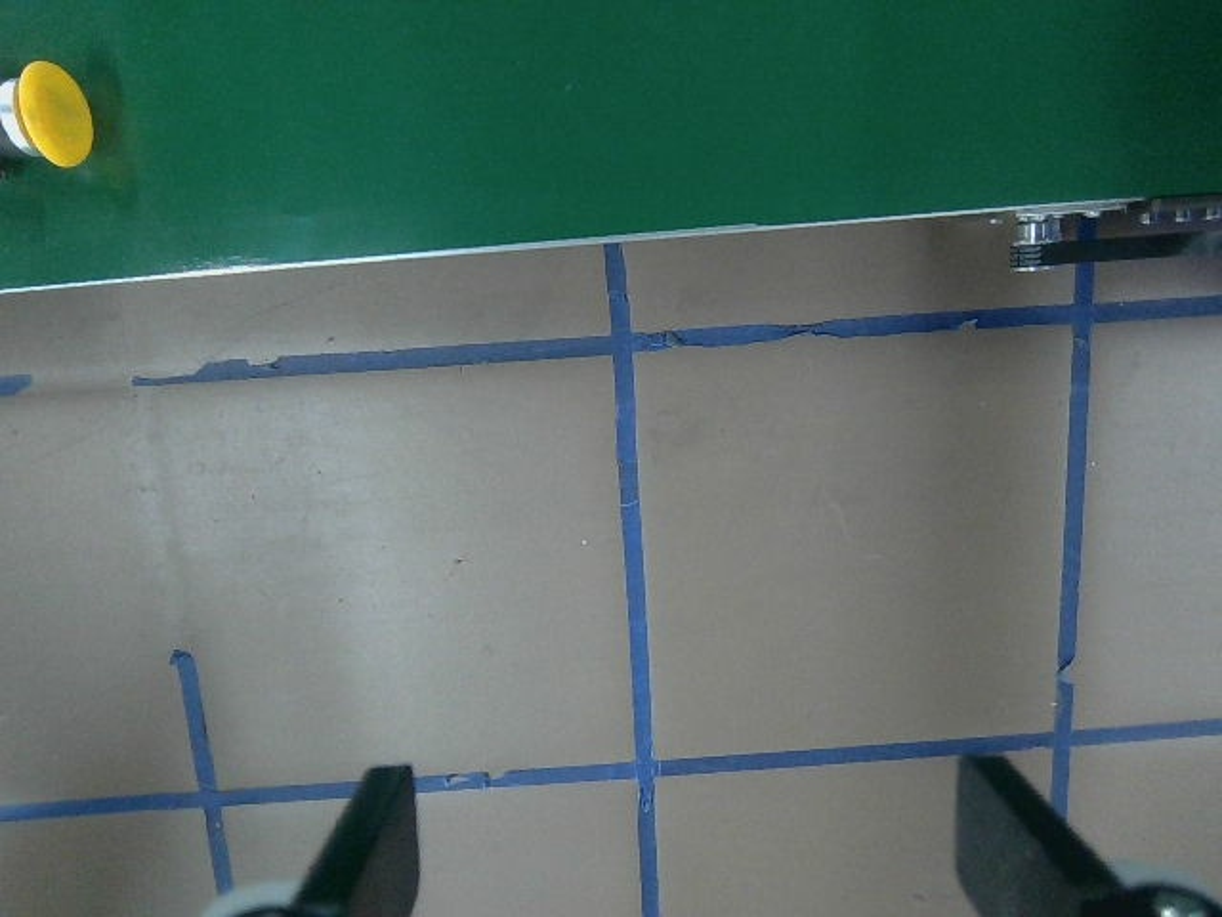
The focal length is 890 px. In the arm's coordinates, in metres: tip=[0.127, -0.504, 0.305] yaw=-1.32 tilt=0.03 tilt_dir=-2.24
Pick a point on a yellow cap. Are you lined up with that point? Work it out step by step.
Yellow cap: pixel (52, 109)
Spot straight below the gripper: (627, 488)
Gap right in the picture ≈ -0.226 m
Gap up in the picture ≈ 0.171 m
Picture right, in the arm's axes = (cos(yaw), sin(yaw)) = (cos(-1.32), sin(-1.32)) = (0.248, -0.969)
Picture up, in the arm's axes = (-sin(yaw), cos(yaw)) = (0.969, 0.248)
Move = gap right × picture right + gap up × picture up = -0.226 × (0.248, -0.969) + 0.171 × (0.969, 0.248) = (0.110, 0.261) m
Target = tip + move = (0.127, -0.504) + (0.110, 0.261) = (0.237, -0.243) m
Length of the move = √(0.110² + 0.261²) = 0.283 m
Lined up (within 0.02 m)? 0.283 ≥ 0.02, so no
